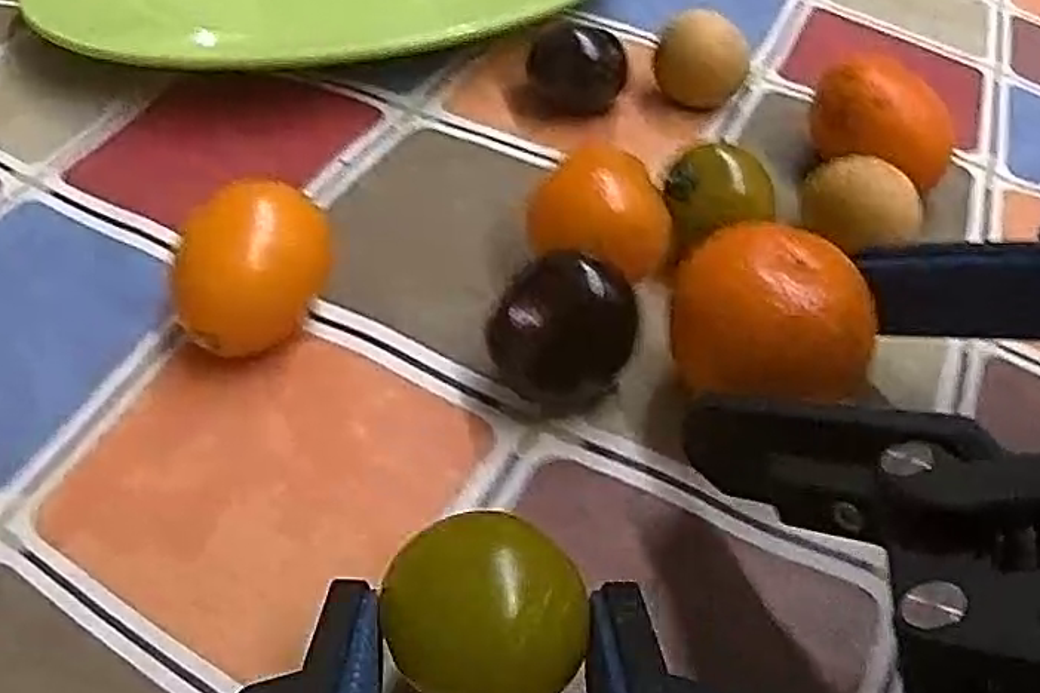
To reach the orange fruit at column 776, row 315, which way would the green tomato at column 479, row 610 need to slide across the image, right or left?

Right

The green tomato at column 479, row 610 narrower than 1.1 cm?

No

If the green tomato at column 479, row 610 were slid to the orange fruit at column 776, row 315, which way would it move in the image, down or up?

Up

